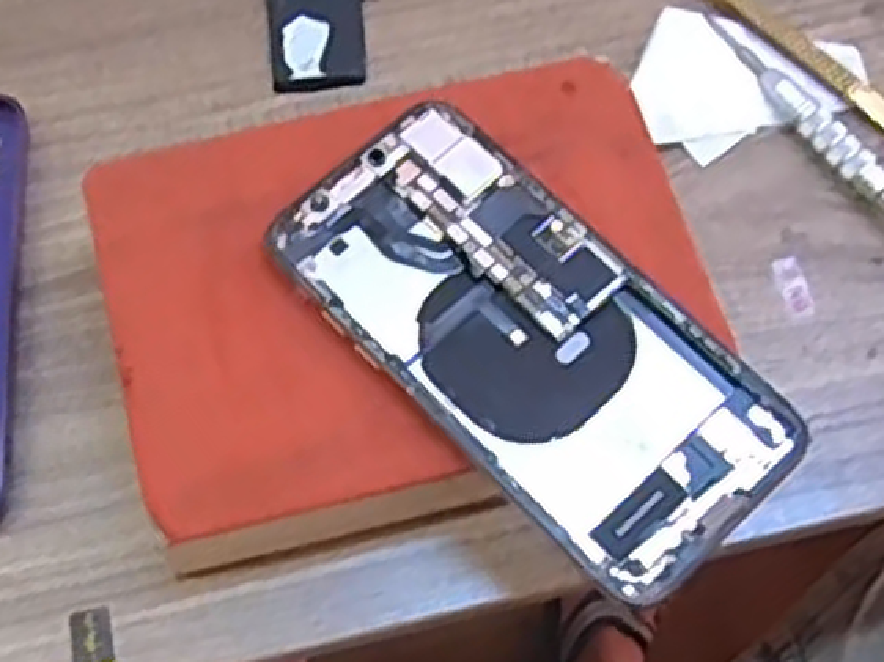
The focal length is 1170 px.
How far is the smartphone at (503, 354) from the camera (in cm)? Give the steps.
Edge pixels: (351, 157), (731, 534)
Actual size parallel to the image plane ≈ 14.1 cm
Size in the image = √((731 - 351)² + (534 - 157)²) = 535 px
Distance = focal length × actual size / size in the image = 1170 × 14.1 / 535 = 30.8 cm
